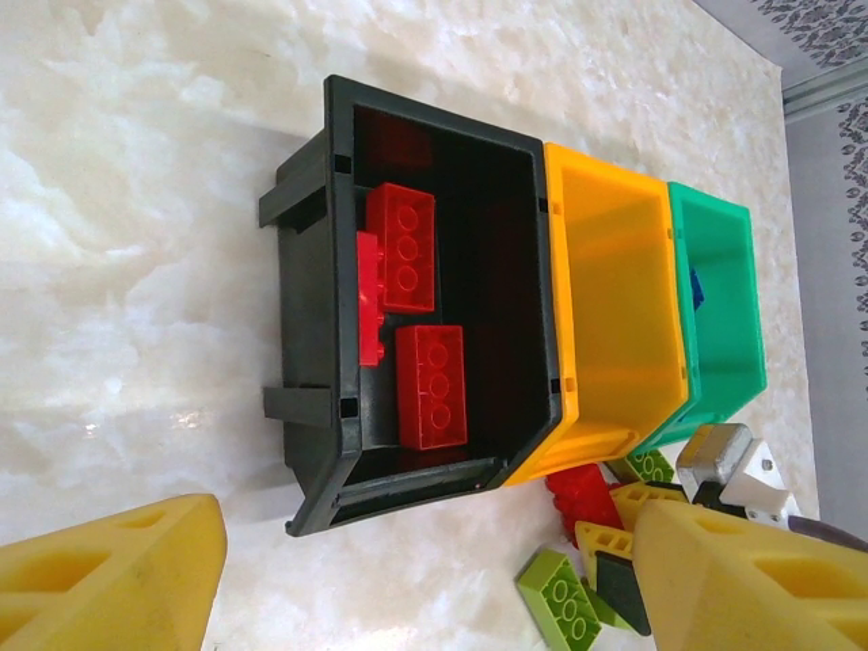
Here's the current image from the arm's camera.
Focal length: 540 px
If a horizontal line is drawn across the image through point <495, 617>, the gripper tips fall above it.
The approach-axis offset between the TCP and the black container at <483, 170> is 21.2 cm.
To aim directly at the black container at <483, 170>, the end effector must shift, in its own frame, up.
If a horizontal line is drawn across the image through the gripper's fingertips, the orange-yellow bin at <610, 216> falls above it.
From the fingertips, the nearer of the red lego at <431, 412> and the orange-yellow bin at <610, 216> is the red lego.
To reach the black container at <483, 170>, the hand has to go right.
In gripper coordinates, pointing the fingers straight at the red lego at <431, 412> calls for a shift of 0.2 cm to the right and 8.8 cm down.
